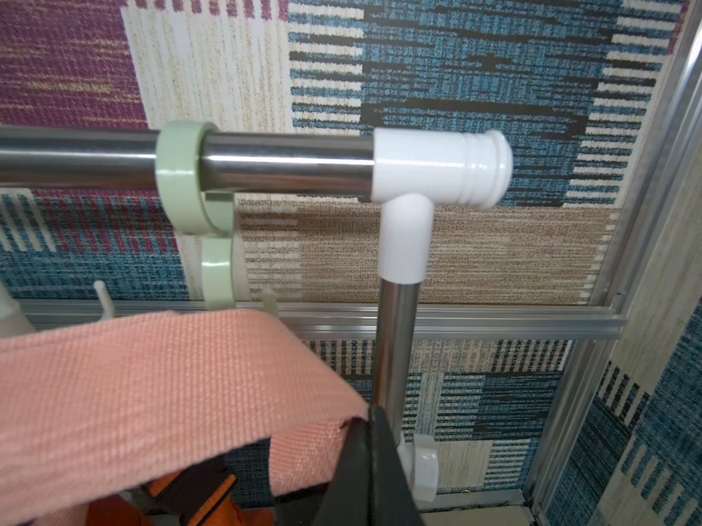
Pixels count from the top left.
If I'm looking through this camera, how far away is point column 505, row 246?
~38.0 cm.

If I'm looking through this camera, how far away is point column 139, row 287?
~38.6 cm.

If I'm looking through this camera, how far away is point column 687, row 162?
~29.7 cm.

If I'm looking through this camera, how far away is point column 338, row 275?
~39.1 cm.

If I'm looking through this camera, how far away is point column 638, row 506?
~36.1 cm.

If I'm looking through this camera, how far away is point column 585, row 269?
~39.5 cm.

